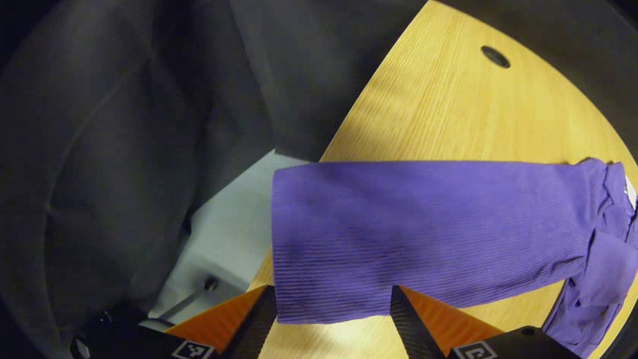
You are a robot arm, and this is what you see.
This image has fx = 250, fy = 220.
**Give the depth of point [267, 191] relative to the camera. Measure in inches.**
36.0 in

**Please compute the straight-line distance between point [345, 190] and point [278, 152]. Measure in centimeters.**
82.2 cm

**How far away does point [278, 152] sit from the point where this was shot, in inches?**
38.7 in

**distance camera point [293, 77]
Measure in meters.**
0.637 m

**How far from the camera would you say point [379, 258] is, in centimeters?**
17.4 cm

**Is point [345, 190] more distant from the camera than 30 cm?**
no

